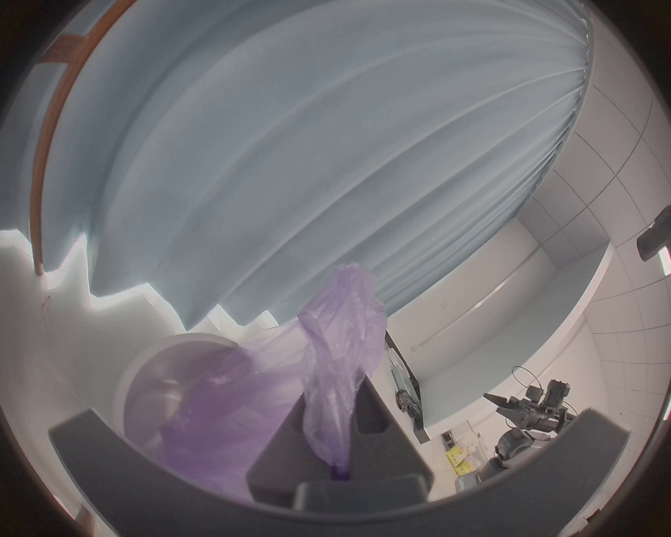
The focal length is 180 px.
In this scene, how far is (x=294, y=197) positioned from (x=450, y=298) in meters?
2.625

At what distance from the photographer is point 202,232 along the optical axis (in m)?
0.246

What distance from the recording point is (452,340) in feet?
6.953

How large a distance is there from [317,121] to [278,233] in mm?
174

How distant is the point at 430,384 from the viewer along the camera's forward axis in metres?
1.924

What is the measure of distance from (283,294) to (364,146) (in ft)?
1.207

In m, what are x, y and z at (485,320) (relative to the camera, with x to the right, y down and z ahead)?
(2.066, 0.706, 1.996)

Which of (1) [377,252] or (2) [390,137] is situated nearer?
(2) [390,137]

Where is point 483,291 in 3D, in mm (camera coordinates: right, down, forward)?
(2059, 301, 2076)

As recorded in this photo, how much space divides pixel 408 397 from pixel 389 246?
57.79 inches

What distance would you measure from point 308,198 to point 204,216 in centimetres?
16.6

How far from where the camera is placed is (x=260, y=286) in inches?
16.85

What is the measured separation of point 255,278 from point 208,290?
0.442 ft

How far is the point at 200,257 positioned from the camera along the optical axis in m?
0.262

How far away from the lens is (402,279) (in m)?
1.111

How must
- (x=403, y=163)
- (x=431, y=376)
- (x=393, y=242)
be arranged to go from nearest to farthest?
(x=403, y=163), (x=393, y=242), (x=431, y=376)

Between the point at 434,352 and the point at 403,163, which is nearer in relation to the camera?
the point at 403,163

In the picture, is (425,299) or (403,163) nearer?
(403,163)

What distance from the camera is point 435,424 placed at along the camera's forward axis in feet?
3.591

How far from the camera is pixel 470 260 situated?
219.8 centimetres

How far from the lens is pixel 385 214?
392mm

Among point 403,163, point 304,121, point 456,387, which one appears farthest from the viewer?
point 456,387

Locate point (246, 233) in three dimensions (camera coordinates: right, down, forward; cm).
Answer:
(-13.7, -5.6, 26.0)
